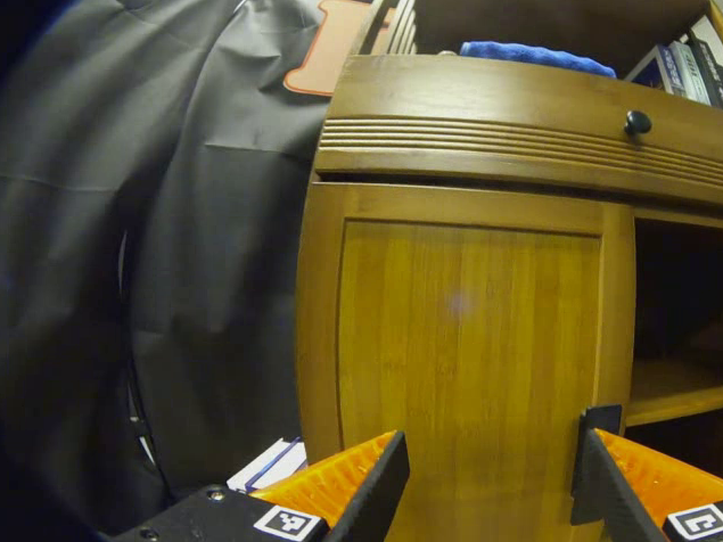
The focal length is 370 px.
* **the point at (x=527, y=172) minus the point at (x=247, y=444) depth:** -35.8cm
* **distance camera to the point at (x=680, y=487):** 6.2cm
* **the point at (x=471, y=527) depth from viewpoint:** 23.8cm
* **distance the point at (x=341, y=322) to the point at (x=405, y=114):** 19.5cm
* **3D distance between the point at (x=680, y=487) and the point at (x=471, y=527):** 25.0cm
